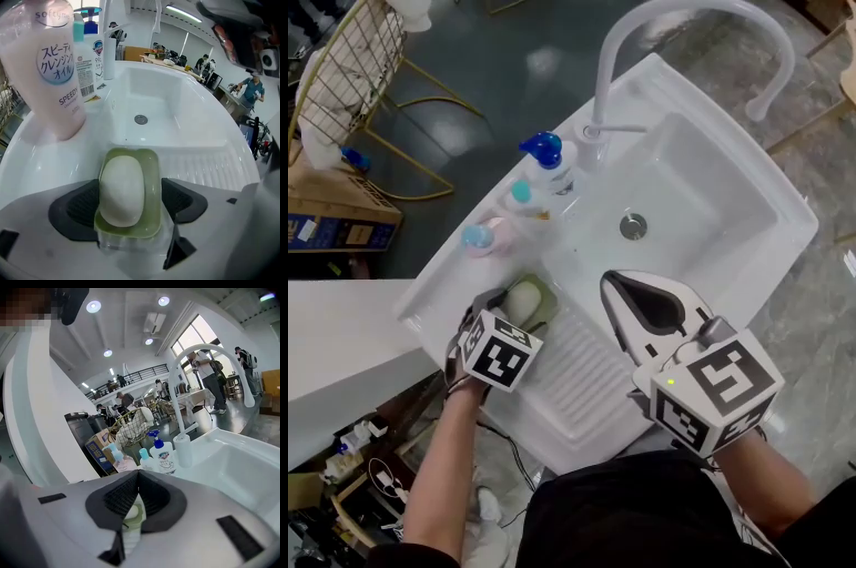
In camera coordinates, the white sink @ <201, 104> has a depth of 26 centimeters.
In camera coordinates, the surface at <174, 126> has a depth of 35 centimeters.
In camera coordinates, the surface at <174, 126> has a depth of 35 centimeters.
